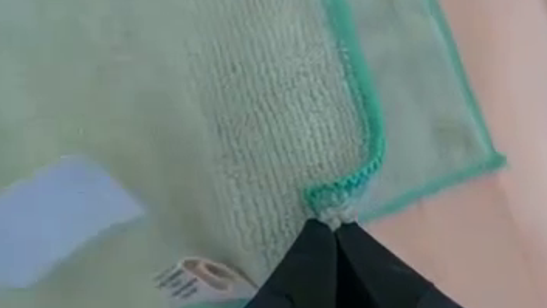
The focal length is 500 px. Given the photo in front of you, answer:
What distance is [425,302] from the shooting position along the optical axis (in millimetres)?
69

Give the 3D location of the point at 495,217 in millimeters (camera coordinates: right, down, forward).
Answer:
(112, 32, 250)

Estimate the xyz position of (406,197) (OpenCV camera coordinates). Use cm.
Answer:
(6.2, 2.0, 23.3)

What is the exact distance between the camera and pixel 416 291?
0.072 m

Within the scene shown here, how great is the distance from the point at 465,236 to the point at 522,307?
0.161ft

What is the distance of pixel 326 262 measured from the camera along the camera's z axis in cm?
8.4

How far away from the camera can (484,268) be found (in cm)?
24.3

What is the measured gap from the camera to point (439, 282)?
0.234 meters

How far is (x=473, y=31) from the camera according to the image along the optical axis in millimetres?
264

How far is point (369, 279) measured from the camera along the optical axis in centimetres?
7.6

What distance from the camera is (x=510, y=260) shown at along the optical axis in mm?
249

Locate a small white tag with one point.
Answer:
(41,236)
